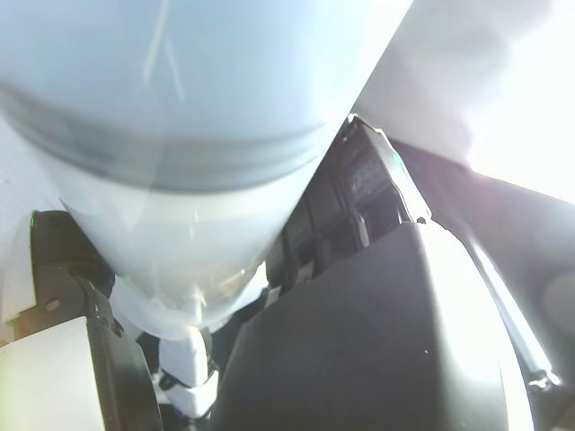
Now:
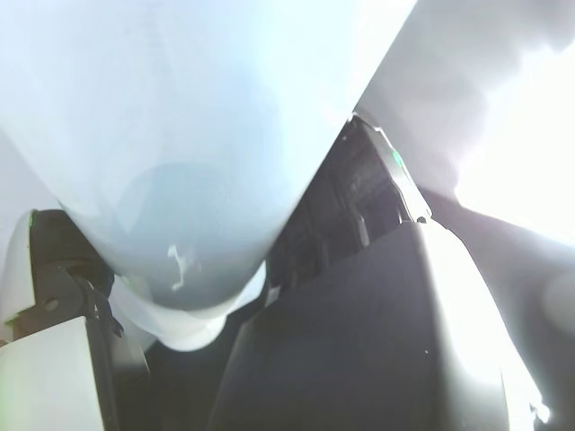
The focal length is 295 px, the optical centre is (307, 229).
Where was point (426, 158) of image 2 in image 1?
[438, 122]
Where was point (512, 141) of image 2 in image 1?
[531, 101]
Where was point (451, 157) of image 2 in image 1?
[465, 121]
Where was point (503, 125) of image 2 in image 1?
[522, 83]
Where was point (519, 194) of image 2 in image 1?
[536, 159]
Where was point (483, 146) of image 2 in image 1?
[500, 108]
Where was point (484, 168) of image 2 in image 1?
[500, 131]
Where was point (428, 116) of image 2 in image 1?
[441, 75]
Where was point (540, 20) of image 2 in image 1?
out of view
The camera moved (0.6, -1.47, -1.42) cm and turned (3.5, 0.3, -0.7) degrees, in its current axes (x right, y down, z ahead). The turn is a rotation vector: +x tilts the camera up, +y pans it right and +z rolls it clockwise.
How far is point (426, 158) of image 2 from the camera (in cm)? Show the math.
In image 1: (438, 122)
Lens distortion: small
Corrected for the turn = (438, 122) rotated by (-3.5, -0.3, 0.7) degrees = (435, 144)
Disparity in y = 144 - 158 = -14 px
Pixels from centre = 144 - 229 = -85 px
Depth = (focal length * move down - pixels from centre * move ahead) / disparity = (295 * (-1.47) - (-85) * (-1.42)) / (-14) = (-433.65 - 120.7) / (-14) = -554.35 / (-14) = 39.6 cm
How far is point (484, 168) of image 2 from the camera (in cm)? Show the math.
In image 1: (500, 131)
Lens distortion: small
Corrected for the turn = (500, 131) rotated by (-3.5, -0.3, 0.7) degrees = (495, 153)
Disparity in y = 153 - 168 = -15 px
Pixels from centre = 153 - 229 = -76 px
Depth = (focal length * move down - pixels from centre * move ahead) / disparity = (295 * (-1.47) - (-76) * (-1.42)) / (-15) = (-433.65 - 107.92) / (-15) = -541.57 / (-15) = 36.1 cm
